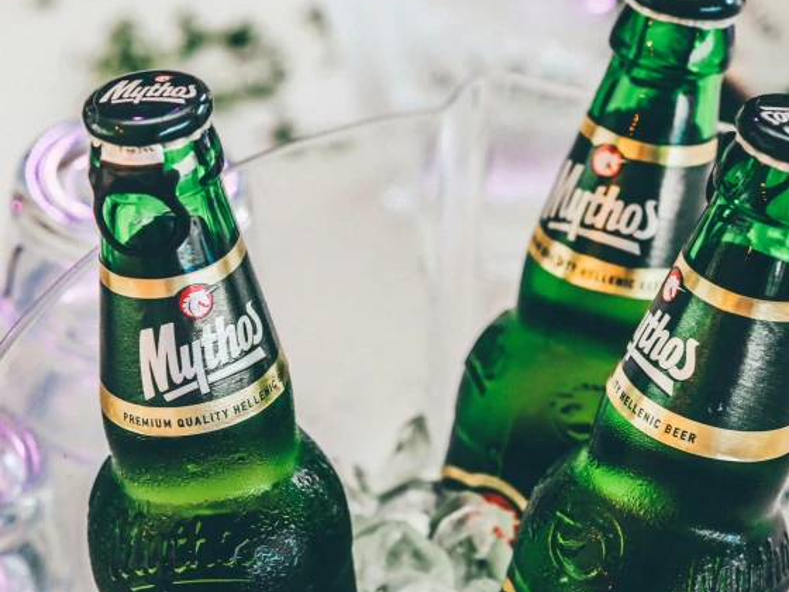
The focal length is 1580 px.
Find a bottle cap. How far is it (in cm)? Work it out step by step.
Position in the image: (148, 109)
Edge pixels: (83, 117), (212, 99)
Size in pixels = sqrt((212 - 83)^2 + (117 - 99)^2) = 130 px
True size: about 2.7 cm
Depth = focal length * true size / size in pixels = 1580 * 2.7 / 130 = 32.8 cm
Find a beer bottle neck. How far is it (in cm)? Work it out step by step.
Position in the image: (185, 333)
Edge pixels: (154, 150), (216, 502)
Size in pixels = sqrt((216 - 154)^2 + (502 - 150)^2) = 357 px
True size: about 8.2 cm
Depth = focal length * true size / size in pixels = 1580 * 8.2 / 357 = 36.3 cm
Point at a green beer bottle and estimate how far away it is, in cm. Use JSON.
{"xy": [209, 488], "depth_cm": 38.4}
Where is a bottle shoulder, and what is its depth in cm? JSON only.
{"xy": [650, 564], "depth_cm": 37.0}
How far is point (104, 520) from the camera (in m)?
0.391
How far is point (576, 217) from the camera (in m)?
0.427
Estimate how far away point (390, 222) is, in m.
0.533
